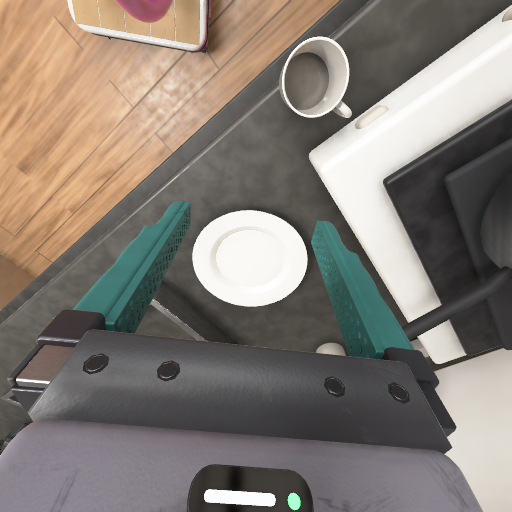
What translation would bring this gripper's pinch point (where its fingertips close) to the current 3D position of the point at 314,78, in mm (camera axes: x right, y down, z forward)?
(101, -281, 266)

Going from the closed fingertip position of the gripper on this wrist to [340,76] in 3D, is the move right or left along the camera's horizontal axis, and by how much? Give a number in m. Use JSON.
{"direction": "right", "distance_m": 0.127}

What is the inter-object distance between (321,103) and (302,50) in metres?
0.081

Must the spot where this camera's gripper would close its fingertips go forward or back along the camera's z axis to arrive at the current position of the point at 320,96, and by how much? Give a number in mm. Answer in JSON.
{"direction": "forward", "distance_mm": 280}

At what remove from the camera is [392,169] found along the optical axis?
392mm

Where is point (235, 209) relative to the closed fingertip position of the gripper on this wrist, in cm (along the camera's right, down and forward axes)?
(-4.4, -8.2, 40.2)

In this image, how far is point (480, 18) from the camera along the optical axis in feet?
1.294

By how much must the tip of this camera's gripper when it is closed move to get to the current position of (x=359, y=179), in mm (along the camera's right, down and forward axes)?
(165, -99, 234)

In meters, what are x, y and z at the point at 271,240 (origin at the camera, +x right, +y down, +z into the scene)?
(0.037, -0.037, 0.605)

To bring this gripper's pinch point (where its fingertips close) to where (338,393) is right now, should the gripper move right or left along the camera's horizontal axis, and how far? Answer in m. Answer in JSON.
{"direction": "right", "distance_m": 0.020}

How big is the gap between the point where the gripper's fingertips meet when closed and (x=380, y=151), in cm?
31.3

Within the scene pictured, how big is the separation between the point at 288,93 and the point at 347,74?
12.3 centimetres

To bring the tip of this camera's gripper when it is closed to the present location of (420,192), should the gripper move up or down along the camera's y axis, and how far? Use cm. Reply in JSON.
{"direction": "up", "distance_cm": 7.6}

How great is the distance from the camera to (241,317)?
29.59 inches

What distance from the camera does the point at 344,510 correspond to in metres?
0.039

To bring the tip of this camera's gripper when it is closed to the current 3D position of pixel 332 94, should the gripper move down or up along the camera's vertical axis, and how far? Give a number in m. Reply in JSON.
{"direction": "up", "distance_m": 0.235}

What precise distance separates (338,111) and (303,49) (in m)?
0.106

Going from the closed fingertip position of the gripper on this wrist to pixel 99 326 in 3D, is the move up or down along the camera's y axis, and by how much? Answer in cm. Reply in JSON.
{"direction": "down", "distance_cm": 4.2}

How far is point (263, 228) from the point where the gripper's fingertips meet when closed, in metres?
0.411

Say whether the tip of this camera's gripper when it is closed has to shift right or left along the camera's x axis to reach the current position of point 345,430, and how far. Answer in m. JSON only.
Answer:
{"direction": "right", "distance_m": 0.019}
